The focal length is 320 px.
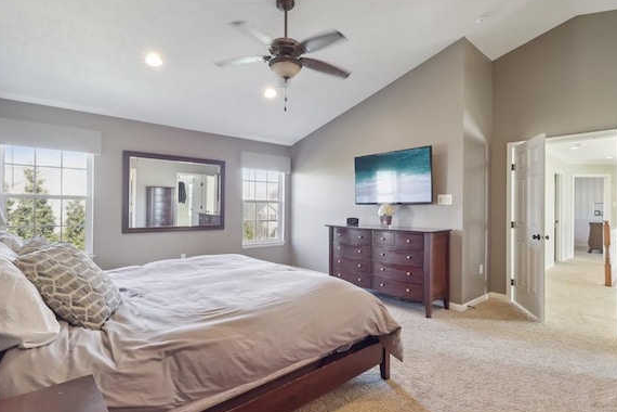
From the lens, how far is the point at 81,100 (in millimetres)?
3953

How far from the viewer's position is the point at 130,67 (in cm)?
343

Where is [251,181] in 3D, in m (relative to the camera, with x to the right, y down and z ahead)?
(-1.02, -0.44, 5.75)

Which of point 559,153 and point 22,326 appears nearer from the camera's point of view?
point 22,326

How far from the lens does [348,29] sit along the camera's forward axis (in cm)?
322

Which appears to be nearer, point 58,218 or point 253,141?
point 58,218

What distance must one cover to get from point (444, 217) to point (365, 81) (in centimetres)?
209

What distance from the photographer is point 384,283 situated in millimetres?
3904

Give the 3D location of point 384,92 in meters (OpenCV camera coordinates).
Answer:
(1.11, -1.63, 4.53)

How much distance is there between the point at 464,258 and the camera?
374 centimetres

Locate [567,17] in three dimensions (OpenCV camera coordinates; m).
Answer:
(3.00, -2.17, 3.57)

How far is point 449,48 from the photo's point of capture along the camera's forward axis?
382cm

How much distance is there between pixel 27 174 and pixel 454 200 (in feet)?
16.9

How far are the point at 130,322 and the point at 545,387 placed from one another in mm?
2589

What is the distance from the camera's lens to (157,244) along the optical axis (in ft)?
15.5

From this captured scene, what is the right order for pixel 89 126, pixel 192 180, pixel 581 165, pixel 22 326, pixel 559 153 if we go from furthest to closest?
pixel 581 165, pixel 559 153, pixel 192 180, pixel 89 126, pixel 22 326

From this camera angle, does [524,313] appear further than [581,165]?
No

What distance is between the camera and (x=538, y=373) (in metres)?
2.25

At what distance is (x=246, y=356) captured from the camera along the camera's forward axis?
1.47m

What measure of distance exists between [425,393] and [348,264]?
237 cm

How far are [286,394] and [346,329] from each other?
0.49 meters

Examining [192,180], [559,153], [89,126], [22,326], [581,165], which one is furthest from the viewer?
[581,165]

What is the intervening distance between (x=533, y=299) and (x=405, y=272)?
56.2 inches
